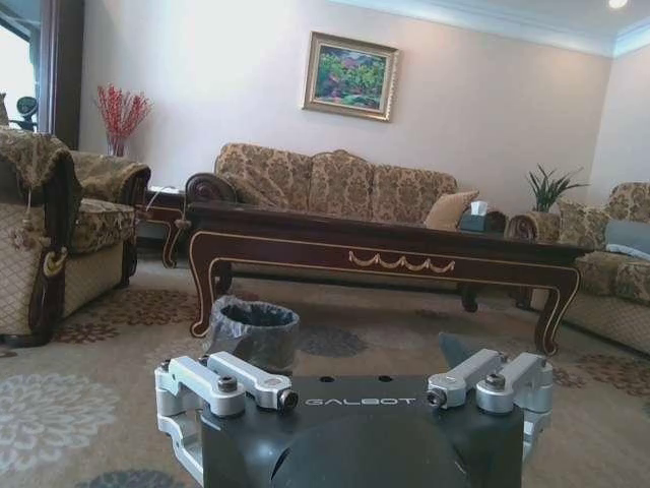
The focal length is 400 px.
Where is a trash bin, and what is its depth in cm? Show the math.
Location: (271, 346)
Edges: (210, 326), (297, 343)
Apparent size = √((297 − 210)² + (343 − 326)²) = 89 px
Real size ≈ 21.6 cm
Depth = focal length × real size ÷ apparent size = 400 × 21.6 ÷ 89 = 97.1 cm
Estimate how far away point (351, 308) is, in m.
2.28
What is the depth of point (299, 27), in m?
3.46
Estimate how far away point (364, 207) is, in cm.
340.6
